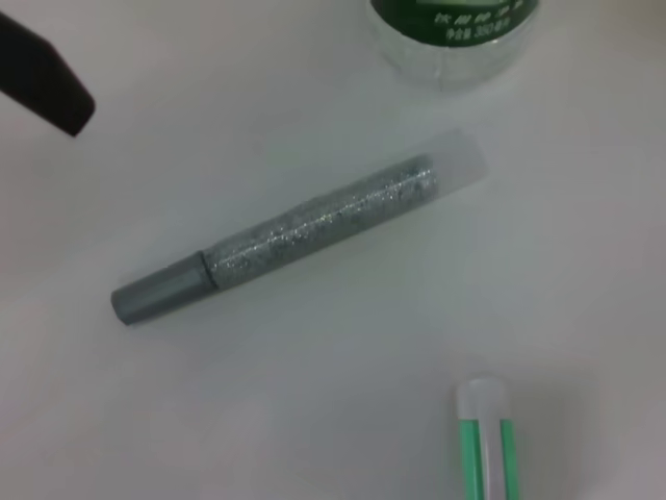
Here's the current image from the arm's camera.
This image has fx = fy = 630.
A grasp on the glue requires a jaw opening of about 15 millimeters.
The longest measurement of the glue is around 112 millimeters.
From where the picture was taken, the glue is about 204 millimeters away.
